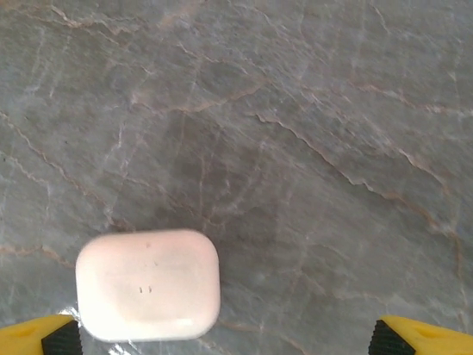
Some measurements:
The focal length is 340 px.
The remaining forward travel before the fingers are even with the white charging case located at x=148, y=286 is 3.6 centimeters.
